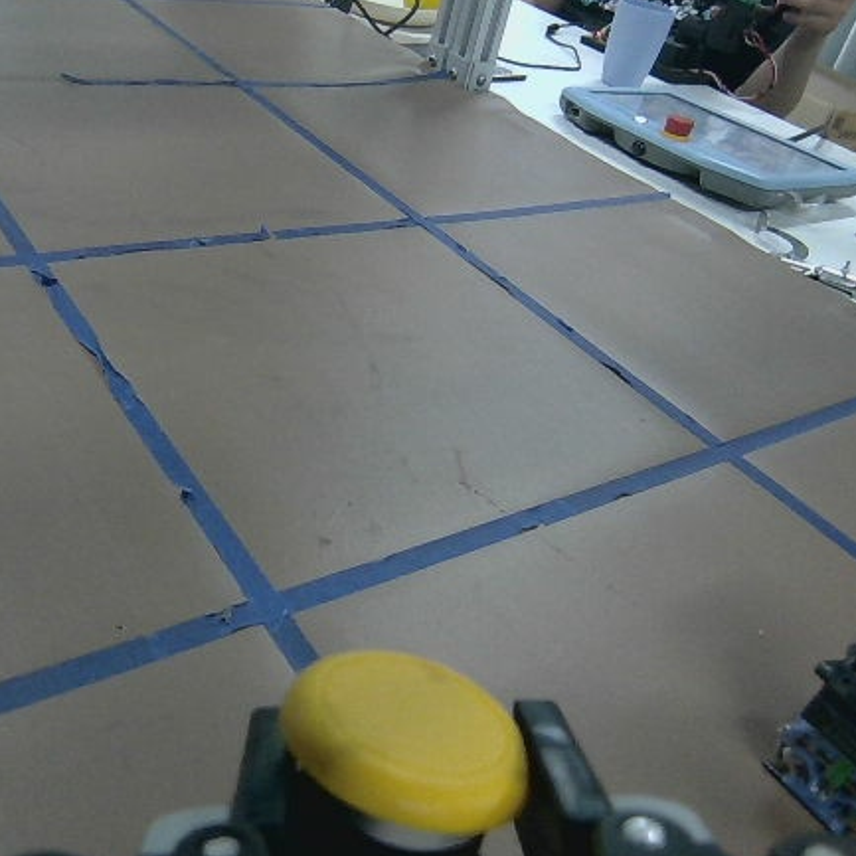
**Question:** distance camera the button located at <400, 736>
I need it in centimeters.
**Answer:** Its depth is about 13.4 centimeters.

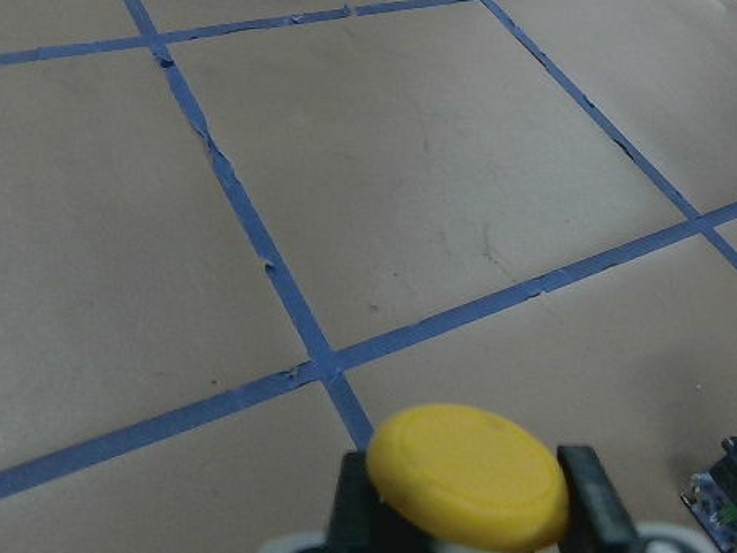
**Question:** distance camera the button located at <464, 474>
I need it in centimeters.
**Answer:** Its depth is about 13.7 centimeters.

